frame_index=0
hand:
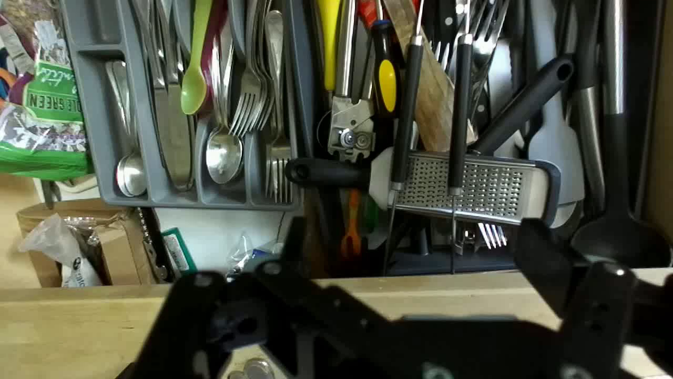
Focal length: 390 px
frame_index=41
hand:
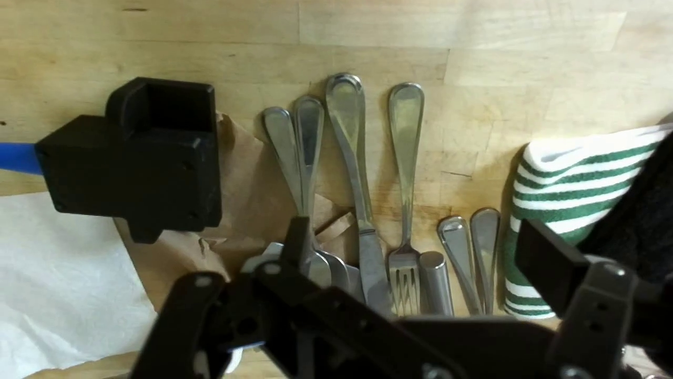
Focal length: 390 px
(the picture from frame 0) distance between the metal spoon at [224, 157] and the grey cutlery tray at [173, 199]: 0.094 m
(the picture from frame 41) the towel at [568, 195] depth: 0.275 m
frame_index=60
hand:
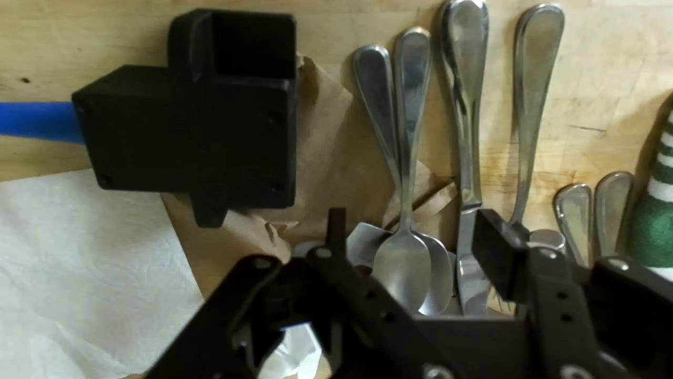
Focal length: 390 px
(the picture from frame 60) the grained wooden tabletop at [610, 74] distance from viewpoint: 0.207 m
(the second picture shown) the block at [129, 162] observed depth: 0.210 m
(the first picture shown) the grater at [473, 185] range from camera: 0.375 m
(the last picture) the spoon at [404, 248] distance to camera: 0.233 m
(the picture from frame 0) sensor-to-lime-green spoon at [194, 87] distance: 0.442 m
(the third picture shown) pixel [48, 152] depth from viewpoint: 0.207 m
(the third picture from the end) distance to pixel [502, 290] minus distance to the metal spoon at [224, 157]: -0.165 m
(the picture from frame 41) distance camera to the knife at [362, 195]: 0.278 m
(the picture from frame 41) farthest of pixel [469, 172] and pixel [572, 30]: pixel [469, 172]
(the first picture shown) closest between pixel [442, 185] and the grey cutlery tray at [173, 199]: pixel [442, 185]
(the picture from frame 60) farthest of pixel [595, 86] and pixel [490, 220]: pixel [595, 86]
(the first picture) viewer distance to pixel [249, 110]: 0.442 m
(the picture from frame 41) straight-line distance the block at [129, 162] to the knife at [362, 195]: 0.148 m
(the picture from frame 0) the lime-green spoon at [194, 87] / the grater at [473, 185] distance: 0.324 m
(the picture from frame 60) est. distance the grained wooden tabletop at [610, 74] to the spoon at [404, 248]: 0.146 m
